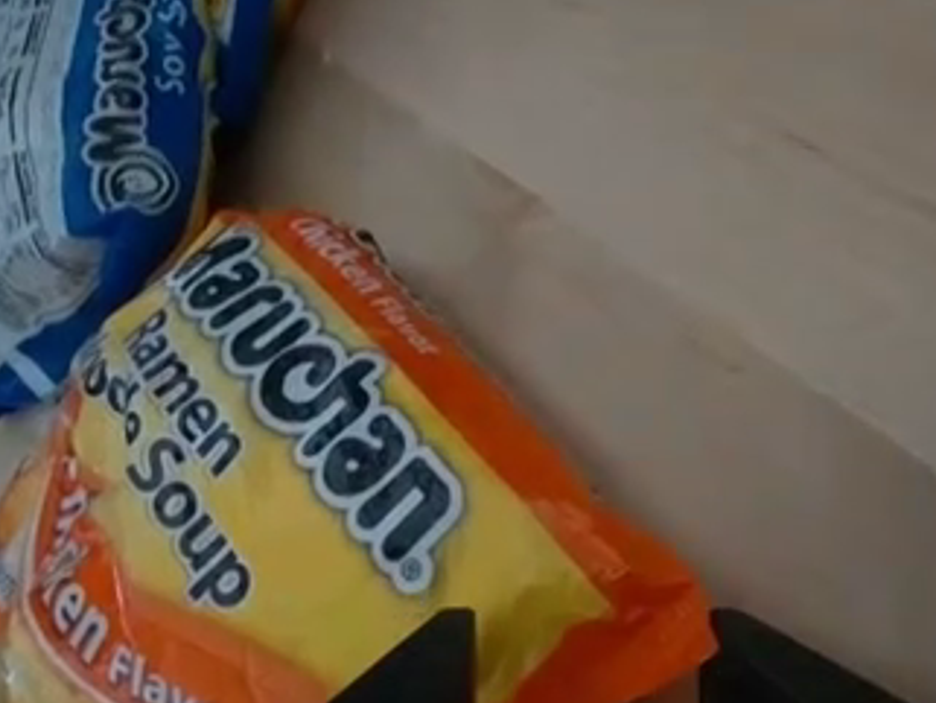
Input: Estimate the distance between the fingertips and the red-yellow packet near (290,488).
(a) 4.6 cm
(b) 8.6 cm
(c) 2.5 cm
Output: a
